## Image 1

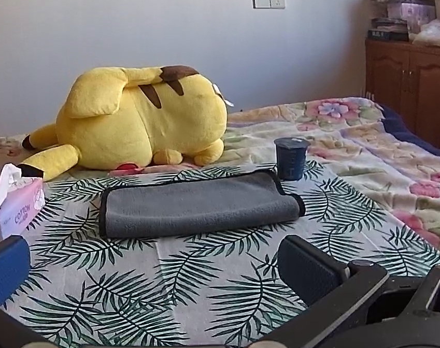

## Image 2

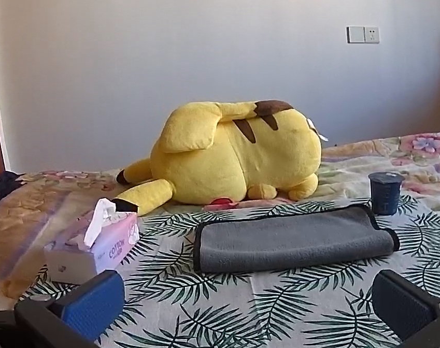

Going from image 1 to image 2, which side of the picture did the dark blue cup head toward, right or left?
Right
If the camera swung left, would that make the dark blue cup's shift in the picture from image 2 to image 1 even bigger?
No
